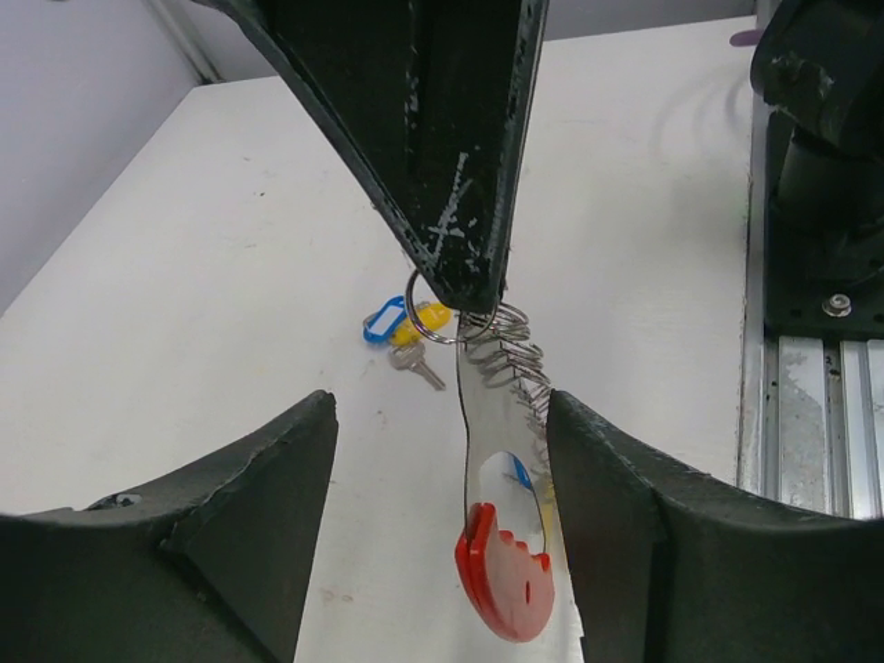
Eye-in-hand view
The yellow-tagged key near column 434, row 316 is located 0.246 meters from the end effector's fingertips.
